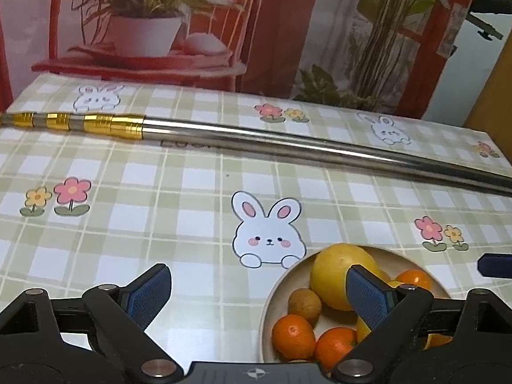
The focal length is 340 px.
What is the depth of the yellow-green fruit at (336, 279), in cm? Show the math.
Physical size ≈ 5.2 cm
Edge pixels: (318, 295), (368, 253)
Size in the image = √((368 − 318)² + (295 − 253)²) = 65 px
Distance = focal length × physical size ÷ size in the image = 340 × 5.2 ÷ 65 = 27.2 cm
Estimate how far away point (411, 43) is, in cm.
66.2
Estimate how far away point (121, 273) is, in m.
0.262
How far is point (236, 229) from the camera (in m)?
0.320
